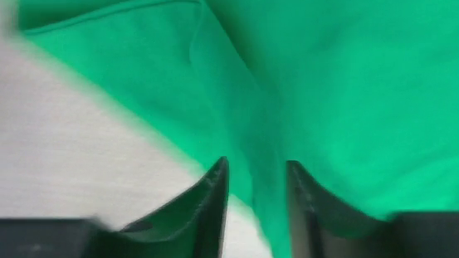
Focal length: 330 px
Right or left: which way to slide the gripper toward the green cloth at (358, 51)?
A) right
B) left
A
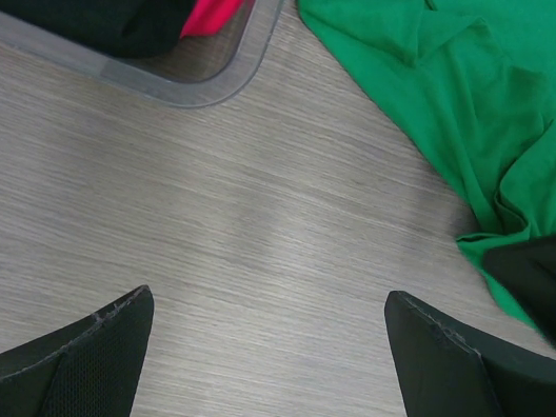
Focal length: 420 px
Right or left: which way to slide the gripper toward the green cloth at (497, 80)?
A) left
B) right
B
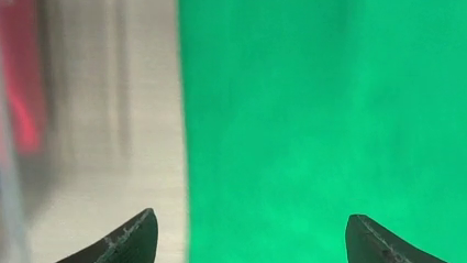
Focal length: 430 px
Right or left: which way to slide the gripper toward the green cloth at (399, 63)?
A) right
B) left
A
